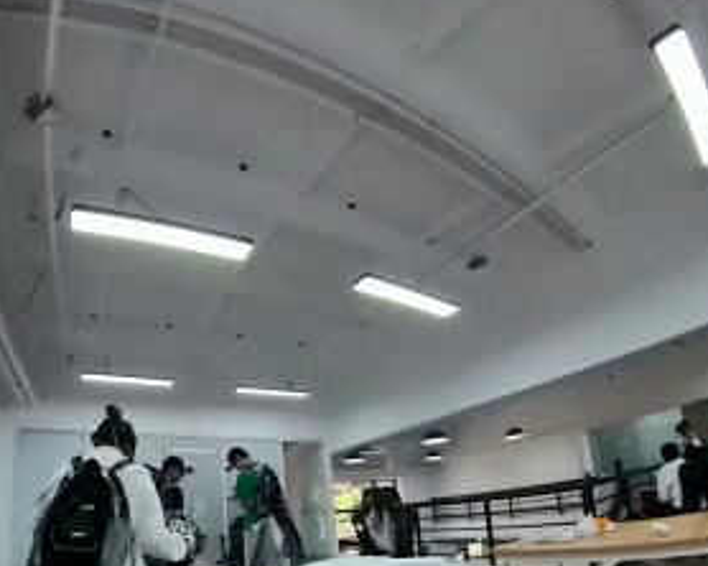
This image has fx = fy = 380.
Is point (225, 319) farther from the camera than point (472, 116), or is it the other way around?
1: point (472, 116)
2: point (225, 319)
Answer:
2
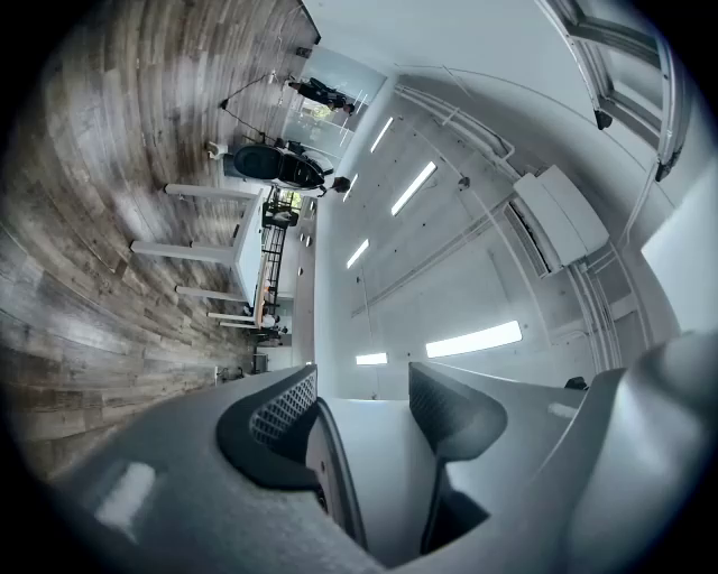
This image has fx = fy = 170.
Is point (228, 177) farther from the camera than point (239, 304), or is it the other way around?
1: point (239, 304)
2: point (228, 177)
Answer:
1
